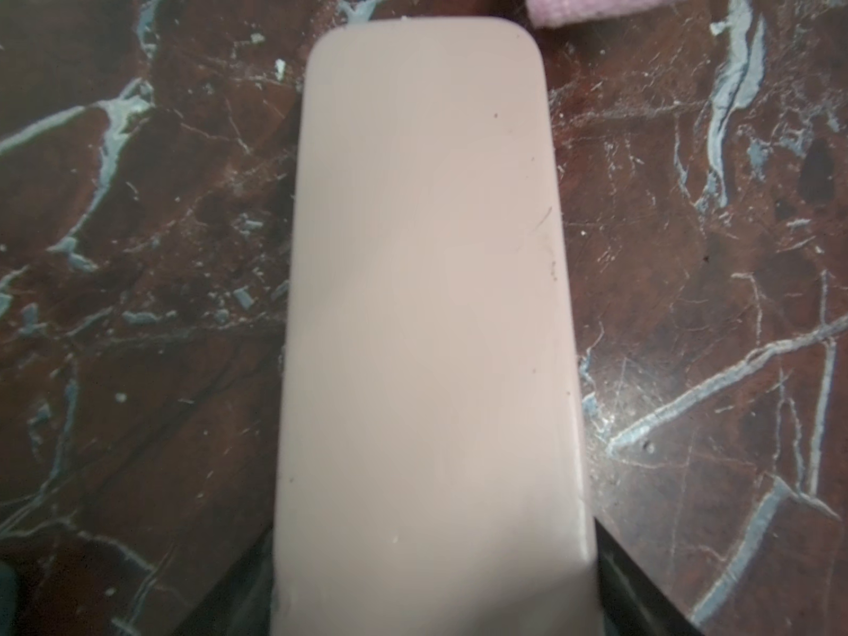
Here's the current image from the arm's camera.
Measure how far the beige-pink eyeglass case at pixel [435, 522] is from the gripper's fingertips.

That's about 3.2 centimeters.

